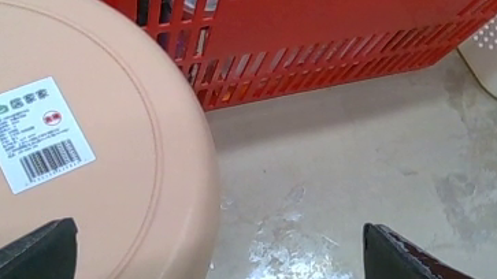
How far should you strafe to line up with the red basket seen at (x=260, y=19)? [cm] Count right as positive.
2.0

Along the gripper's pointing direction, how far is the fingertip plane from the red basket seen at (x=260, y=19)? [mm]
240

